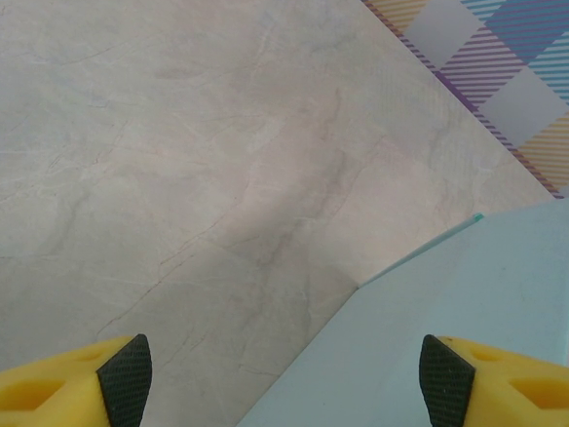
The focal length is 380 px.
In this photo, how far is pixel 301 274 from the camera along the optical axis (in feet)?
0.815

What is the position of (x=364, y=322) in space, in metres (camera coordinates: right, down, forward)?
(0.040, 0.054, 0.189)

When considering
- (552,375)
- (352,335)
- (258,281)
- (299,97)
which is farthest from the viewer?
(299,97)

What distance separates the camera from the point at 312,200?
0.291 metres

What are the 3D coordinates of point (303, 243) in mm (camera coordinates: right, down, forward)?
(13, 20, 263)

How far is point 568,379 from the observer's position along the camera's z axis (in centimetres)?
6.8

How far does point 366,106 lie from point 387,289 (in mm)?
261

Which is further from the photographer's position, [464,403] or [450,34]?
[450,34]

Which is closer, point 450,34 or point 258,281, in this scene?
point 258,281

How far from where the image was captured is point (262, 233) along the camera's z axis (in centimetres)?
25.1

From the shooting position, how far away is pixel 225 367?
0.193 meters

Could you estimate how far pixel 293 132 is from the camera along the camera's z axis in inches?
12.83

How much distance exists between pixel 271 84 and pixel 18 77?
0.195 meters

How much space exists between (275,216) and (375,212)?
0.100 metres

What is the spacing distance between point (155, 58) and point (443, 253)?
0.818ft

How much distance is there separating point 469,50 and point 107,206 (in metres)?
0.594

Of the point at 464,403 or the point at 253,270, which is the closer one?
the point at 464,403

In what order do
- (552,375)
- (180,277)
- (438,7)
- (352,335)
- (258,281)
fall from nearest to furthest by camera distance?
1. (552,375)
2. (352,335)
3. (180,277)
4. (258,281)
5. (438,7)

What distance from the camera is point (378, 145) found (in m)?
0.380

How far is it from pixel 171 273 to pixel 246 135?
13.1cm

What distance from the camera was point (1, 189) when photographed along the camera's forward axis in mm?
187

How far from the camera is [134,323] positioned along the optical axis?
18.4 centimetres

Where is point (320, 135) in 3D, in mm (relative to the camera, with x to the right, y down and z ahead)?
(32, -69, 341)
